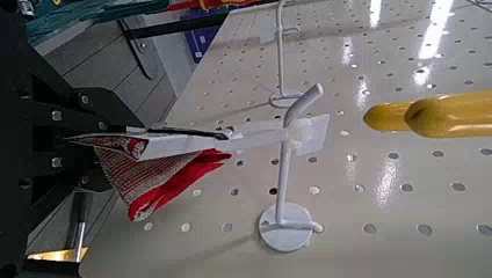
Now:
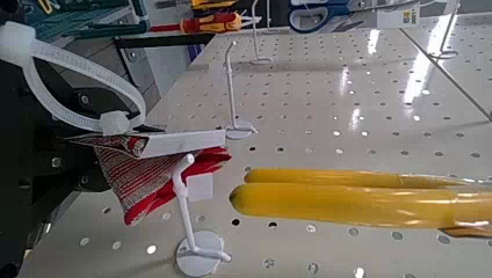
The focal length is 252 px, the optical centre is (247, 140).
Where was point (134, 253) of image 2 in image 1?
[208, 233]
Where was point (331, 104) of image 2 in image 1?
[380, 63]
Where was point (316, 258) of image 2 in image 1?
[424, 219]
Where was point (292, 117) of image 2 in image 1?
[342, 80]
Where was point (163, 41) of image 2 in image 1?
[173, 27]
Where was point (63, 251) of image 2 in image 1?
[127, 239]
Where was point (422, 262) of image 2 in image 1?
out of view
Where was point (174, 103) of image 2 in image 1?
[206, 81]
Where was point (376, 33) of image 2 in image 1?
out of view
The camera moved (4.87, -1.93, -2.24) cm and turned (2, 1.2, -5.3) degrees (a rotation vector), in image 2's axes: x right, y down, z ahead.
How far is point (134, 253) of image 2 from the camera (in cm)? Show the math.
Same point in image 1: (208, 233)
Lens distortion: small
Corrected for the turn = (208, 233) rotated by (-2, -1.2, 5.3) degrees = (193, 239)
Disparity in x = 193 - 134 = 59 px
Pixels from centre = 193 - 247 = -54 px
Depth = (focal length · move right - pixels from centre · move ahead) / disparity = (252 · 4.87 - (-54) · (-2.24)) / 59 = (1227.24 - 120.96) / 59 = 1106.28 / 59 = 18.8 cm
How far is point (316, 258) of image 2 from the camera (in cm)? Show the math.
Same point in image 1: (424, 219)
Lens distortion: small
Corrected for the turn = (424, 219) rotated by (-2, -1.2, 5.3) degrees = (410, 243)
Disparity in x = 410 - 316 = 94 px
Pixels from centre = 410 - 247 = 163 px
Depth = (focal length · move right - pixels from centre · move ahead) / disparity = (252 · 4.87 - 163 · (-2.24)) / 94 = (1227.24 - (-365.12)) / 94 = 1592.36 / 94 = 16.9 cm
